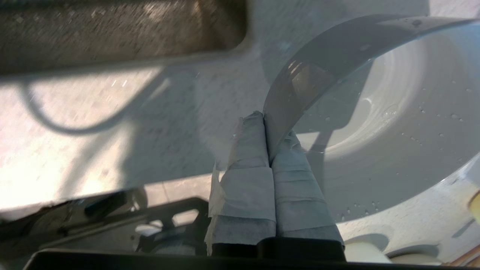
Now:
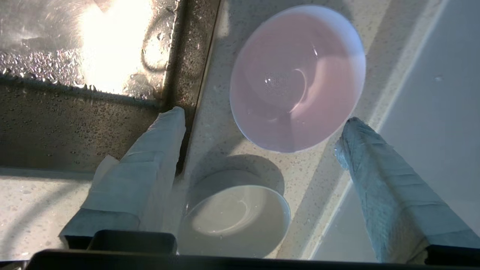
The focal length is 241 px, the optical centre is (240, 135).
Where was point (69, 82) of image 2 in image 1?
out of view
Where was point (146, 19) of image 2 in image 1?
out of view
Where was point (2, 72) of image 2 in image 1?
out of view
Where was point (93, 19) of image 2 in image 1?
out of view
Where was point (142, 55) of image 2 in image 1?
out of view
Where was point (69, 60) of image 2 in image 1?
out of view
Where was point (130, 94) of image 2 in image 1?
out of view
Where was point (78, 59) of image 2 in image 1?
out of view
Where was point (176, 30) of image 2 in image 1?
out of view
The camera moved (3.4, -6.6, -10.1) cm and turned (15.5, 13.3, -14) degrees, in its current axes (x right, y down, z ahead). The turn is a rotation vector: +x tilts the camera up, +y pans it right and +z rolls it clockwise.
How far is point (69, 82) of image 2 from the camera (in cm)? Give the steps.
In image 1: out of view, so can't triangulate
Estimated depth ≈ 36.4 cm
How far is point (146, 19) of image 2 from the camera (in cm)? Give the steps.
In image 1: out of view, so can't triangulate
Estimated depth ≈ 36.4 cm
